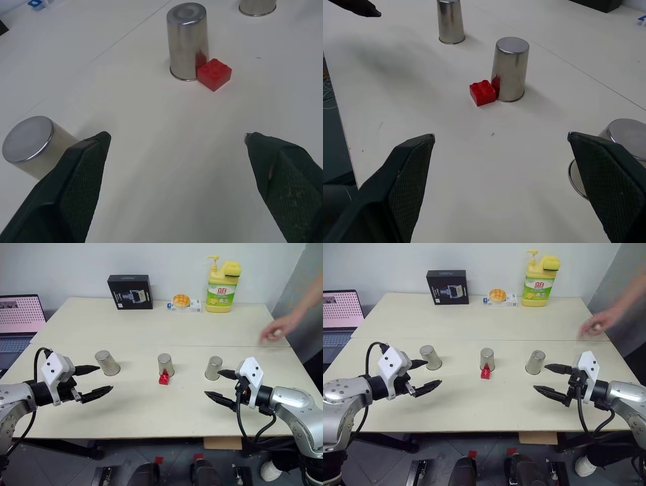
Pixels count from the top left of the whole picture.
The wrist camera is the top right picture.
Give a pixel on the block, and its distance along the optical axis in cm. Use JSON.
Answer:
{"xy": [483, 92], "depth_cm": 29.0}

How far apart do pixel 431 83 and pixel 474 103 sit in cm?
8.5

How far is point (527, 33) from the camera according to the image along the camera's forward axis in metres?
0.46

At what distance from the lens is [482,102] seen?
29.5 centimetres

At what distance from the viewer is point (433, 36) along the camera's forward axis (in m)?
0.44

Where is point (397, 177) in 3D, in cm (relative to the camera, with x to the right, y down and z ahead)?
(-2.6, 1.8, 6.2)

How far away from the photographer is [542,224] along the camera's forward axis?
0.600 feet

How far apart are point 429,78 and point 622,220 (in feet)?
1.05

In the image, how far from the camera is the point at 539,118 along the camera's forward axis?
28.4 cm

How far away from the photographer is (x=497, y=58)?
270 millimetres

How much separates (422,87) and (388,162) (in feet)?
0.89

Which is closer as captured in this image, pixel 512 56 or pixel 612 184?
pixel 612 184

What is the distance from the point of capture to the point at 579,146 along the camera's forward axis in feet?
0.30

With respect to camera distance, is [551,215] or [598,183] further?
[551,215]

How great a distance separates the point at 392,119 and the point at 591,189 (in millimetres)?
263

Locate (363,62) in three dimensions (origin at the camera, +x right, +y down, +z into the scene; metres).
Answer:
(-0.221, -0.109, 0.369)

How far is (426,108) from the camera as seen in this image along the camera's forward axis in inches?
11.52

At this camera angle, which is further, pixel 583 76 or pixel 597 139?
pixel 583 76
